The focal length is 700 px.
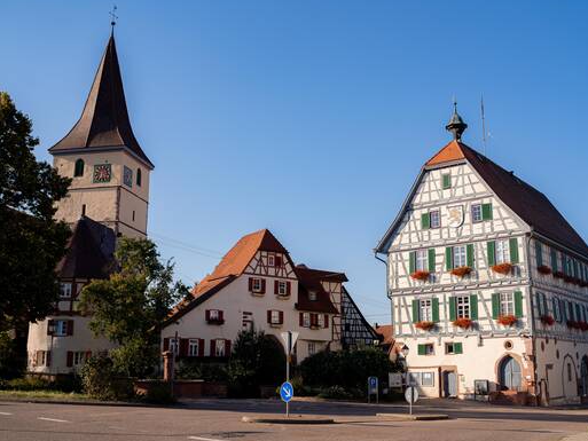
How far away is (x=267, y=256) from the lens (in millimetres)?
48550

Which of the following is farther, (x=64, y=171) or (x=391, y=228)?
(x=64, y=171)

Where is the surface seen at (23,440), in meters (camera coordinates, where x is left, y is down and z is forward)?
(4.79, 3.90, 12.35)

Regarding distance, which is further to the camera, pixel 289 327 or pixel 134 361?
pixel 289 327

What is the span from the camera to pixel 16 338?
48646 mm

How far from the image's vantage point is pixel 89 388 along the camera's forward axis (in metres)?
25.6

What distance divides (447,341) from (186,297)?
15.7 meters

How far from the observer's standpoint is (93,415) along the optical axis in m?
18.9

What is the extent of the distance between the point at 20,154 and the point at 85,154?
105 ft

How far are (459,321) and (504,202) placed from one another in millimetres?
6958

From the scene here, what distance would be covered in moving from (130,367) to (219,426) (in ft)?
76.3

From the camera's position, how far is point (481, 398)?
120 ft

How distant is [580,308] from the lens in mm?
43134

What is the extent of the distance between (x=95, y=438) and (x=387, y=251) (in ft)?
104

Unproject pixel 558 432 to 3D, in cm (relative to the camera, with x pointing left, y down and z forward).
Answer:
(-652, 522, 1728)

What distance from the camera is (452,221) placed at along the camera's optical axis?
40.2 m

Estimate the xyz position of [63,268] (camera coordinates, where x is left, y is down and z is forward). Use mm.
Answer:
(15929, 3329, 48204)

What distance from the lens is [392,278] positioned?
4259cm

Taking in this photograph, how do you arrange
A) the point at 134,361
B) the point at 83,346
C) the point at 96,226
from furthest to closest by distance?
the point at 96,226 → the point at 83,346 → the point at 134,361

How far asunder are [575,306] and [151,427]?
33.7 metres

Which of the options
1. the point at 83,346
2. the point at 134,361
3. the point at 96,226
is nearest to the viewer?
the point at 134,361

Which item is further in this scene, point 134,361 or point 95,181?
point 95,181

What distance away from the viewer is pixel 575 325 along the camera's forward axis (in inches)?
1599
